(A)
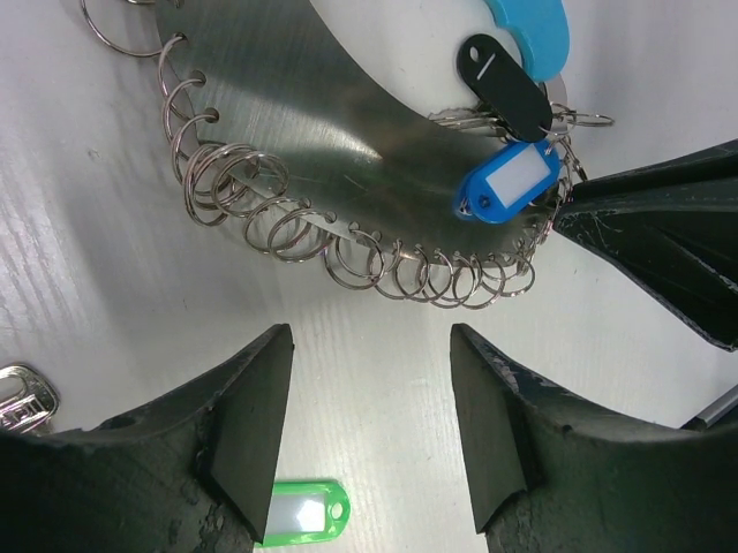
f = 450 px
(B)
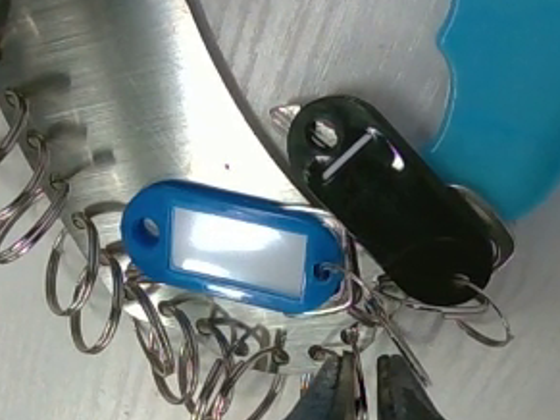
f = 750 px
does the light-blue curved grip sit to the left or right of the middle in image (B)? right
